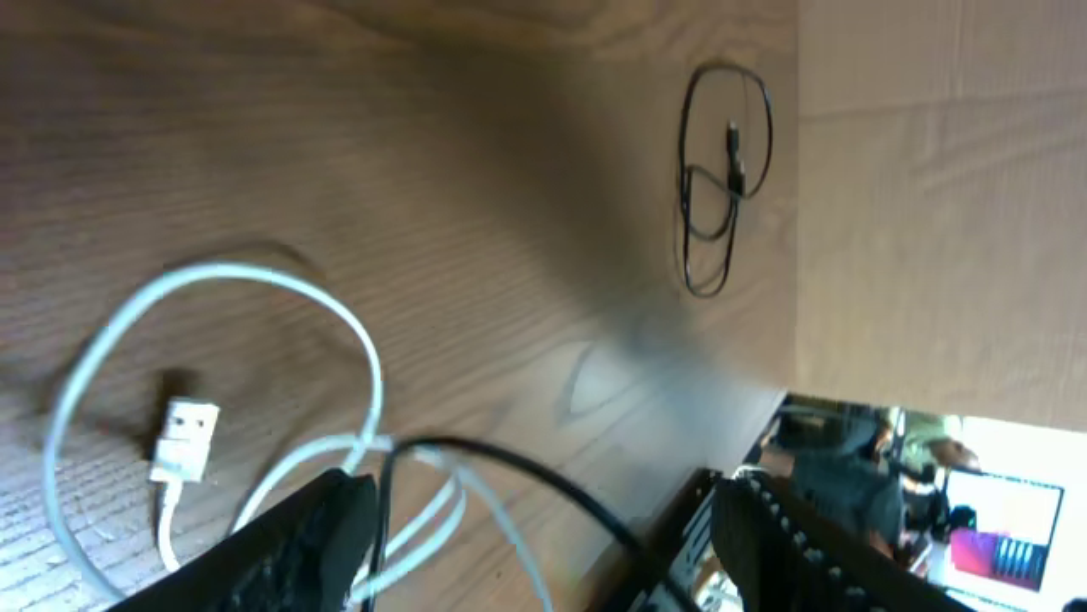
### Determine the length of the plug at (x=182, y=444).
0.027 m

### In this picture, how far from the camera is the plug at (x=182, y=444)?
0.179 m

